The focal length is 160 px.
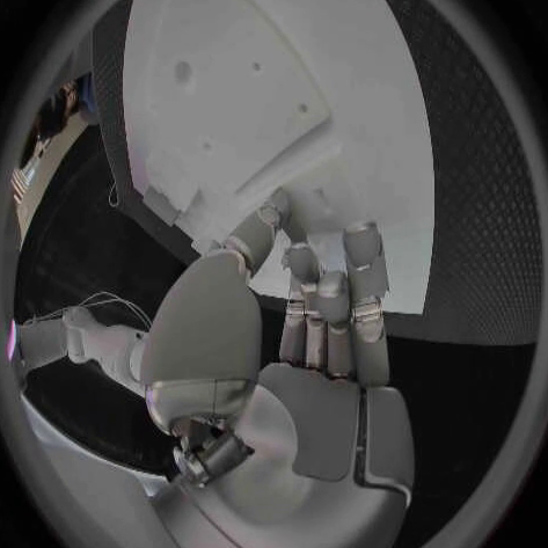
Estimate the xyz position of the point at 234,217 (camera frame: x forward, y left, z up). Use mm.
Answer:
(184, 48, 55)

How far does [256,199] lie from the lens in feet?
0.453

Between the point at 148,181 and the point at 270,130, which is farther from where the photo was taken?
the point at 148,181

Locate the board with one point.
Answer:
[286, 90]

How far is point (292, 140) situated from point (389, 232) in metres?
0.094

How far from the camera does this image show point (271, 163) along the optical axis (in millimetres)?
110

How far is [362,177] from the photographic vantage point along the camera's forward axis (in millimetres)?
87

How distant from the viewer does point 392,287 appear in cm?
15.5

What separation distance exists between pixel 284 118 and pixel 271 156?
0.025 metres

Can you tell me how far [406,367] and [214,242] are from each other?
42.7 centimetres

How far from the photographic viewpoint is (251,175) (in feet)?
0.379

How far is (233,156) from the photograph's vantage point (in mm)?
107

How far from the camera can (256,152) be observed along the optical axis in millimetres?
97

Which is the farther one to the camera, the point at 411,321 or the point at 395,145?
the point at 411,321

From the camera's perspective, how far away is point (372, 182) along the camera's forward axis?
0.085 meters

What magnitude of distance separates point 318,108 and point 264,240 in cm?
6.4

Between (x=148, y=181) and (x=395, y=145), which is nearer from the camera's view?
(x=395, y=145)

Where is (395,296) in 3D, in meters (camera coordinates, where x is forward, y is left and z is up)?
(0.164, -0.154, -0.022)
